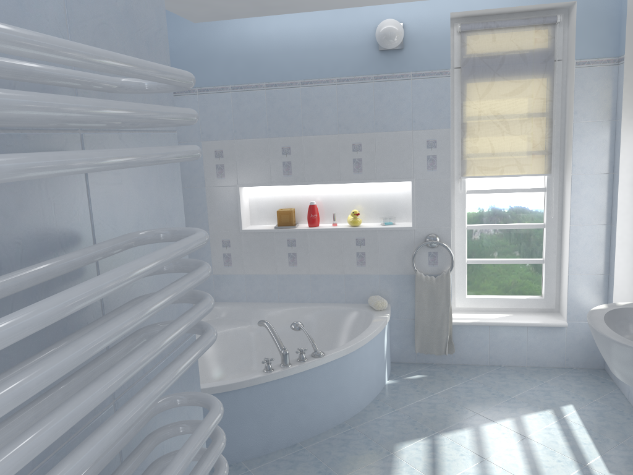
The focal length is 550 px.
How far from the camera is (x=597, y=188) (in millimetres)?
3545

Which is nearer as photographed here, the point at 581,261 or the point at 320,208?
the point at 581,261

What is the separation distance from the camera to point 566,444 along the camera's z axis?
2883 millimetres

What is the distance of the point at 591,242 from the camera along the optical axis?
3613mm

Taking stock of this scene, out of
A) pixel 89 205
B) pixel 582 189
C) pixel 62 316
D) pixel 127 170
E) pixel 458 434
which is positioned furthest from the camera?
pixel 582 189

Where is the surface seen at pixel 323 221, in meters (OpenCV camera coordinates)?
(0.05, -0.12, 4.13)

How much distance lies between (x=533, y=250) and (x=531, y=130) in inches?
32.9

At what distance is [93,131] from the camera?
25.8 inches

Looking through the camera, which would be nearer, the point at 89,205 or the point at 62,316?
the point at 62,316

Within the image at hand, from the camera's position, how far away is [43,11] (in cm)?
57

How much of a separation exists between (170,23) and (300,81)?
102cm

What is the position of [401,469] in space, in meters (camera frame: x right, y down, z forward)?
(0.42, 1.16, 2.74)

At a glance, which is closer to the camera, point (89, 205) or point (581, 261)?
point (89, 205)

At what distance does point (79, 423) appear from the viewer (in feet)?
2.03

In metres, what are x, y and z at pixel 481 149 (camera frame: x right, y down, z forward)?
(1.15, -0.61, 3.80)

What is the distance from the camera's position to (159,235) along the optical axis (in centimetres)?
67

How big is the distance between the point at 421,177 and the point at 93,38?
325 cm

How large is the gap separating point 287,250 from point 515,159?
173cm

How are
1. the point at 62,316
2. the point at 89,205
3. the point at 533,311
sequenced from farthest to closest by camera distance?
1. the point at 533,311
2. the point at 89,205
3. the point at 62,316

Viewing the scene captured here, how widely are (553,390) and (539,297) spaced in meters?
0.72

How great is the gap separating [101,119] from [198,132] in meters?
3.69

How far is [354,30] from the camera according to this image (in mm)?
3658

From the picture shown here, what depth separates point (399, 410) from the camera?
131 inches
